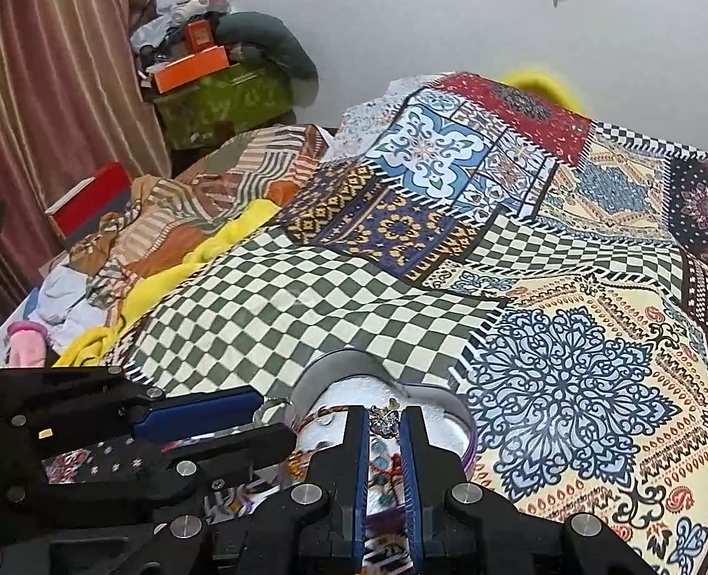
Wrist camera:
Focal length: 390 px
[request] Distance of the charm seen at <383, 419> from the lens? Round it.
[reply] It's 19cm away.
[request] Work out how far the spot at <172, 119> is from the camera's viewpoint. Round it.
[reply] 143cm or so.
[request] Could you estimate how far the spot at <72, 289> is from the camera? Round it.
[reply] Roughly 63cm from the viewpoint.
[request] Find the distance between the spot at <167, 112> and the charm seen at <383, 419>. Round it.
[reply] Around 170cm.
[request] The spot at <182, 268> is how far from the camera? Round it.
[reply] Depth: 42cm.
